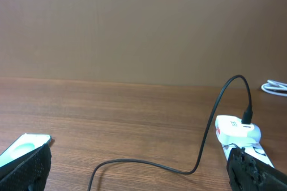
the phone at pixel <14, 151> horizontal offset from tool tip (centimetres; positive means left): 23.8
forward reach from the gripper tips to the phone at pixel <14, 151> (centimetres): 18.9
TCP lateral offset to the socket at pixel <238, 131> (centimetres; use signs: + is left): -17.5
